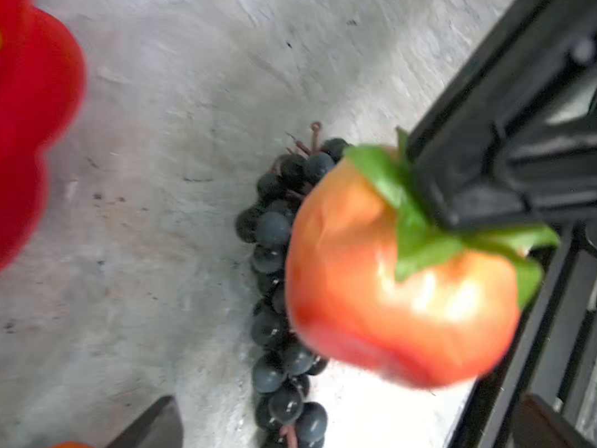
If the fruit bowl @ (22, 85) were pushed directly away from the centre of the photo, which way would it move in the image, right or left?
left
Compared with the left side of the image, does the right side show more or less of the orange-red fruit @ (427, 329)?
more
Hit the orange-red fruit @ (427, 329) sideways toward the farthest side edge of the frame. Which way is that, right or left?
left
